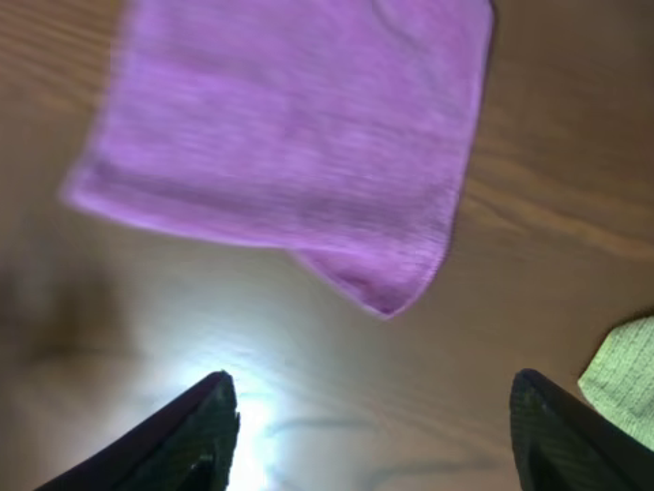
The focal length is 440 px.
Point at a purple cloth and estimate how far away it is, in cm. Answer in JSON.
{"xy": [282, 137], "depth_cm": 35.9}
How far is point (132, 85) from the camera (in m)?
0.366
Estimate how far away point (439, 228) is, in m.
0.349
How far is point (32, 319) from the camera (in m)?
0.369
